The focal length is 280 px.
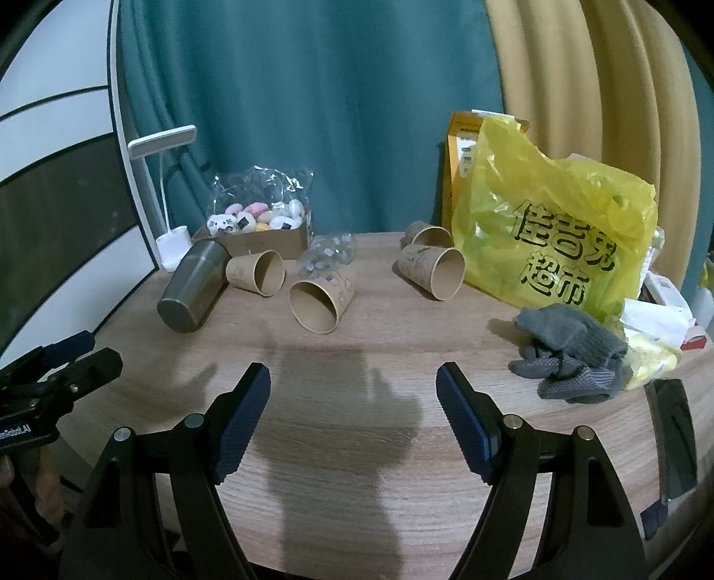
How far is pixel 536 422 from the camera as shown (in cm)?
20.1

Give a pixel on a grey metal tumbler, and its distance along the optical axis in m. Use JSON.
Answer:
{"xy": [193, 284], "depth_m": 0.357}

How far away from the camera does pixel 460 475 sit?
0.587 feet

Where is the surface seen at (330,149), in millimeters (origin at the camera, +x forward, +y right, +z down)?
(518, -51, -297)

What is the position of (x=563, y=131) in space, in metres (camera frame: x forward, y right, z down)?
(0.373, 0.434, -0.332)

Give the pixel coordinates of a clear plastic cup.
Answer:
(328, 255)

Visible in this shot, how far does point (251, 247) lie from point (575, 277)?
0.54 metres

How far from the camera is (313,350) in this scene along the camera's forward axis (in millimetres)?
322

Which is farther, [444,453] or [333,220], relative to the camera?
[333,220]

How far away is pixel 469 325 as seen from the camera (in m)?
0.33

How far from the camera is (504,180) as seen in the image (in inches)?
12.25

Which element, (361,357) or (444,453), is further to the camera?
(361,357)

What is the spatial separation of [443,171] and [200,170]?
0.52 m

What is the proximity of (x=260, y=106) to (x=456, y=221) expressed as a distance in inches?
17.37

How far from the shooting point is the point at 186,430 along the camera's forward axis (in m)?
0.06

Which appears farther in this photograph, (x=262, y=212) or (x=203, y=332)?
(x=262, y=212)

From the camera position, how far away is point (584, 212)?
0.23m

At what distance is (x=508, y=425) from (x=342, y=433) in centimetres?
19.3

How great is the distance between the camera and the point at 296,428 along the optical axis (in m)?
0.24

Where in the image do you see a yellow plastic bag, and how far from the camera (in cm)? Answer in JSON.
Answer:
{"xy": [554, 223], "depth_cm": 29.5}
